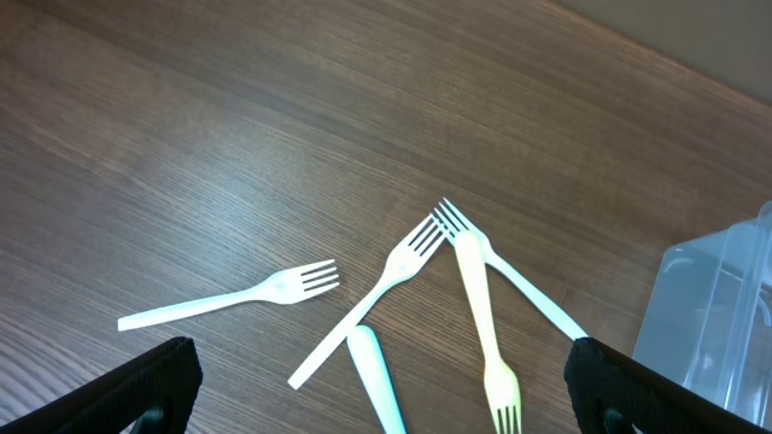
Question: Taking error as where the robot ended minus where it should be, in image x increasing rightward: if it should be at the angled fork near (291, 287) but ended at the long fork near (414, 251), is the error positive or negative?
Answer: Positive

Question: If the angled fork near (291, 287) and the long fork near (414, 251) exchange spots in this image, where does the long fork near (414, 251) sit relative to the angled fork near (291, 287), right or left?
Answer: Left

